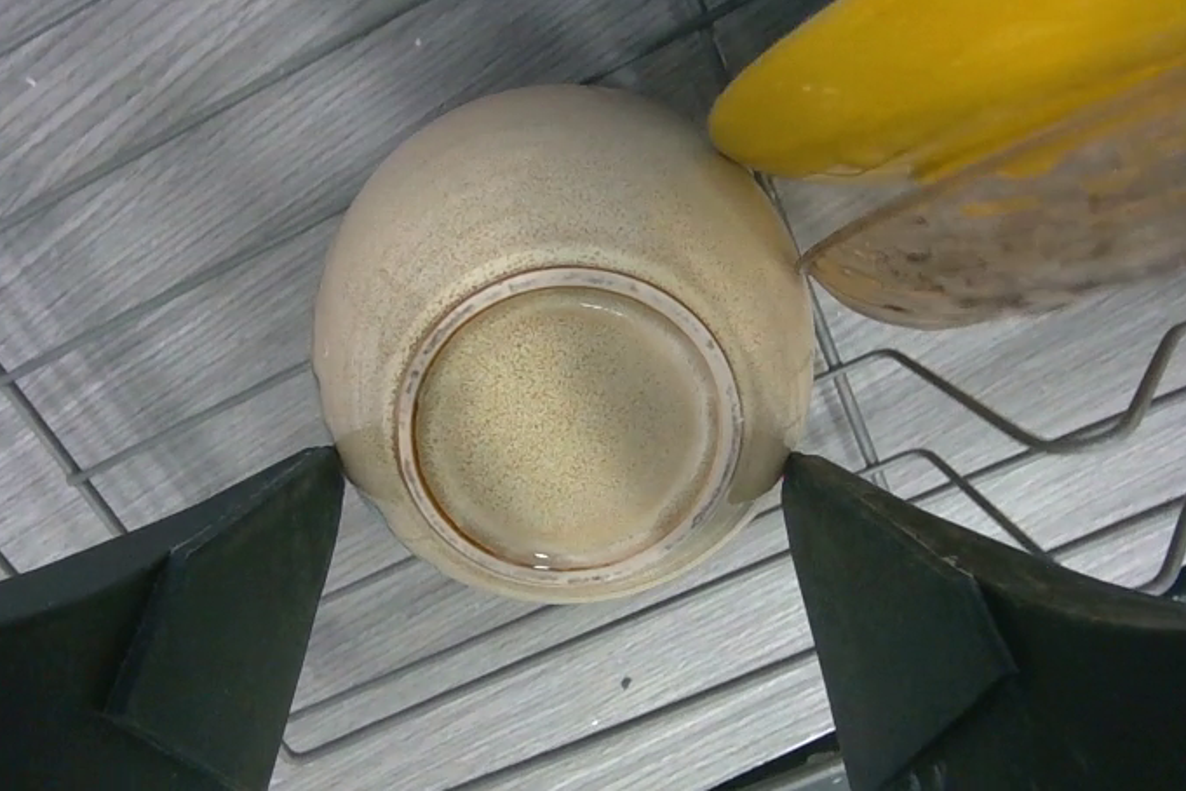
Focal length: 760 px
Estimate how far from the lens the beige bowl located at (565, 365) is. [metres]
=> 0.127 metres
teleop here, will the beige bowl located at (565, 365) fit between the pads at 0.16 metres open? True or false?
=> True
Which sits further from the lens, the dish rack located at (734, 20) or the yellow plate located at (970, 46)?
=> The dish rack
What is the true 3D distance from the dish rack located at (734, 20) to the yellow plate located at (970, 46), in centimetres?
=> 11.4 centimetres
